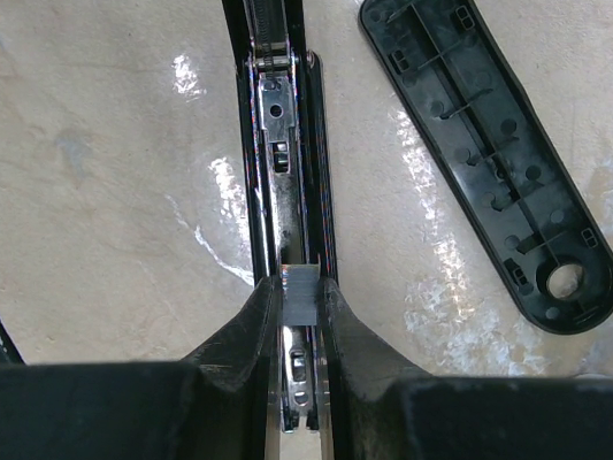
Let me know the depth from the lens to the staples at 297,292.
Looks like 14.3cm.
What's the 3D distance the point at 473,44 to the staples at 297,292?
Just about 11.1cm.
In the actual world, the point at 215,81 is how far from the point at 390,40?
My estimate is 6.8cm.
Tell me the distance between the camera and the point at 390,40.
I'd estimate 16.6cm.
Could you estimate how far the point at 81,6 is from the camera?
That's 17.2cm.
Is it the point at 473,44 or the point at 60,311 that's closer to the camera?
I'd say the point at 473,44.
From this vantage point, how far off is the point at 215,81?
17.6cm, roughly.
